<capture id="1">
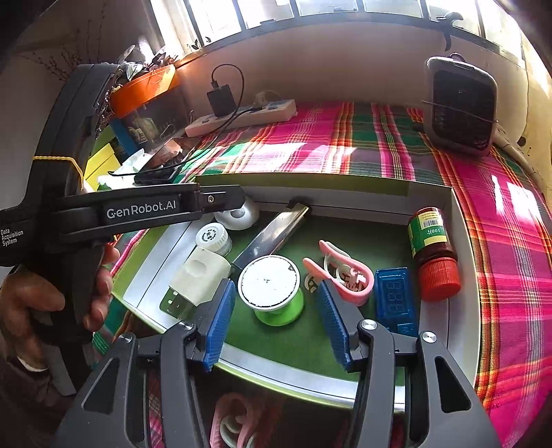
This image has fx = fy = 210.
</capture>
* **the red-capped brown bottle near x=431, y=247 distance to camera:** 0.101 metres
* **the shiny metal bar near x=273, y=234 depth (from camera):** 0.163 metres
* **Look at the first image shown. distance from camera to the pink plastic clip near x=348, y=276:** 0.122 metres
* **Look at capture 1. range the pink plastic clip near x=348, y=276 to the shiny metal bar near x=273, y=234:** 0.067 metres
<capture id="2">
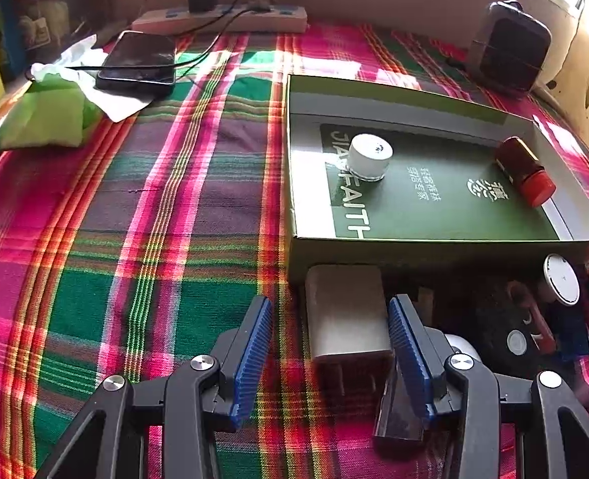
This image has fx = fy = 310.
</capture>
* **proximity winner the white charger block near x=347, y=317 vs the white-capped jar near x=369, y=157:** The white charger block
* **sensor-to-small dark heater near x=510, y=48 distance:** 0.287 metres
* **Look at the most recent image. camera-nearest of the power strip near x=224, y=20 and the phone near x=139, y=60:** The phone
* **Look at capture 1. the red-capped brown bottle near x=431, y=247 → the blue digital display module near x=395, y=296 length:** 0.037 metres
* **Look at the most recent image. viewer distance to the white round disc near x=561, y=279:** 0.124 metres
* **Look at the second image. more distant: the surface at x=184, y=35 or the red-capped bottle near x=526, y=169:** The surface at x=184, y=35
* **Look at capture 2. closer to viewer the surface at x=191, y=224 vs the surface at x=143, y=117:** The surface at x=191, y=224
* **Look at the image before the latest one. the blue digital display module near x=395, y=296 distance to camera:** 0.105 metres
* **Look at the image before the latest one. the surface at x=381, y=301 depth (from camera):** 0.106 metres
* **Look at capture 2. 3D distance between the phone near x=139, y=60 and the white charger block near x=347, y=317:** 0.293 metres
